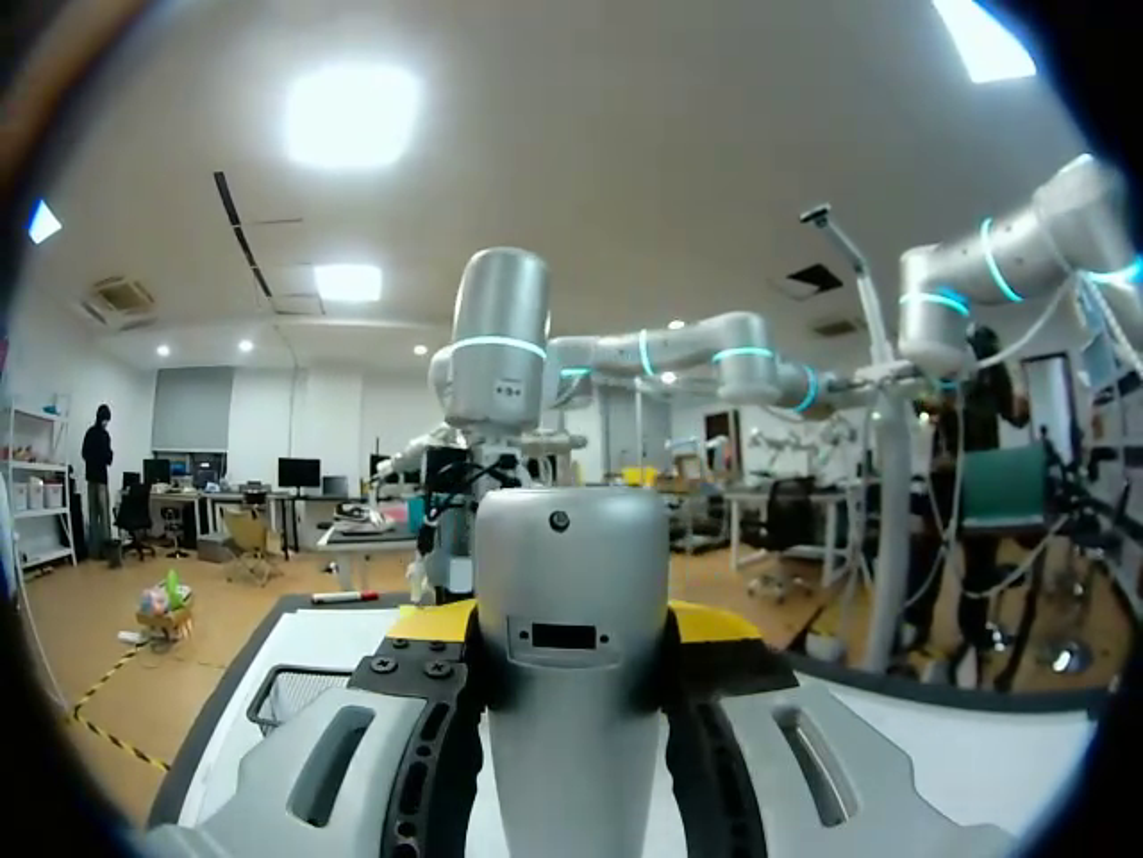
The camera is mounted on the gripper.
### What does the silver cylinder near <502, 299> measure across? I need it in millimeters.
91

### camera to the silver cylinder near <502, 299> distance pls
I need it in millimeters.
343

